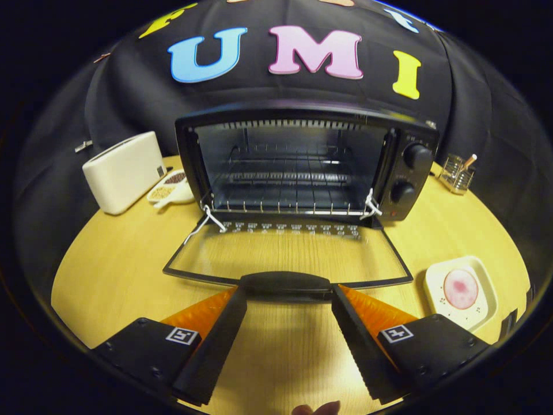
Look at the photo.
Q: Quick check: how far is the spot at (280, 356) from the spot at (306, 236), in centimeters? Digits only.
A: 20.0
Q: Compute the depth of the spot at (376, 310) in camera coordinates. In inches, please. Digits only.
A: 3.5
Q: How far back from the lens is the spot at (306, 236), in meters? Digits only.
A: 0.283
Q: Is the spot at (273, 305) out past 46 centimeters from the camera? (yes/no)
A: No.
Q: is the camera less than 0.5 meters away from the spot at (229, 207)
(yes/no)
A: Yes.
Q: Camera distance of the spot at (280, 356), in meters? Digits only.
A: 0.138
